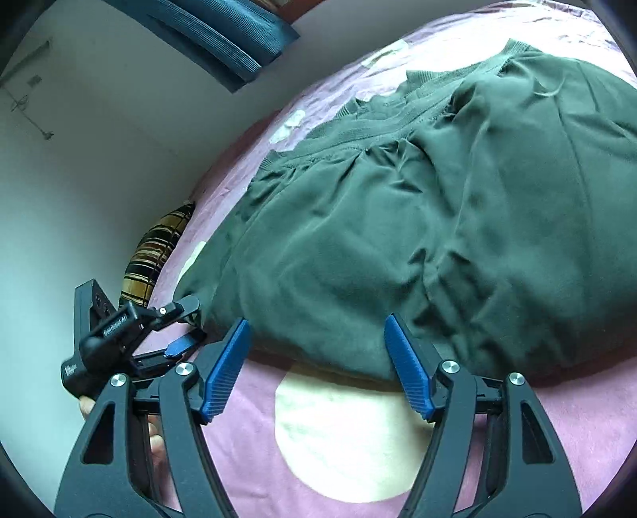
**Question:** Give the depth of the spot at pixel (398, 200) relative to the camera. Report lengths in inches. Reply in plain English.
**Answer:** The depth of the spot at pixel (398, 200) is 5.4in.

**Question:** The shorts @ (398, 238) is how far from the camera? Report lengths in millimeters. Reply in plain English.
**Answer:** From the lens, the shorts @ (398, 238) is about 126mm away.

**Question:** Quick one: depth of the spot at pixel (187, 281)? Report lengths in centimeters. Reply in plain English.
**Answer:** The spot at pixel (187, 281) appears at a camera distance of 26.7cm.

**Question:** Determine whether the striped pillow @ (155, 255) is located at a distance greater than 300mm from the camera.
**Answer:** yes

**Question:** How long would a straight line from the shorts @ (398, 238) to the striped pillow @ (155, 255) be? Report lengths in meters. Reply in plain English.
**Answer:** The real-world distance between the shorts @ (398, 238) and the striped pillow @ (155, 255) is approximately 0.715m.

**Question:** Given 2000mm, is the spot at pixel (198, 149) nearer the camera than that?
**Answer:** yes

